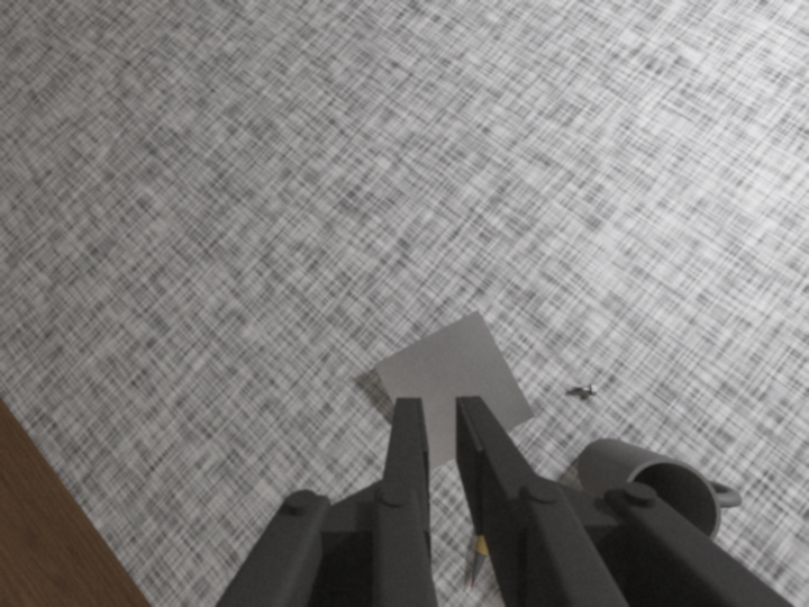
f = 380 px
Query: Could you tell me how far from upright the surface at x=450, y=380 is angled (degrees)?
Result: 79°
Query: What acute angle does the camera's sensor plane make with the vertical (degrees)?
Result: 76°
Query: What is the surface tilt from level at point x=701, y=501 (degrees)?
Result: 90°
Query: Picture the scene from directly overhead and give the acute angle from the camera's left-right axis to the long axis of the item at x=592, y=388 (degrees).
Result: 1°
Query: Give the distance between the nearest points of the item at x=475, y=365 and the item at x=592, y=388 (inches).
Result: 1.8 inches
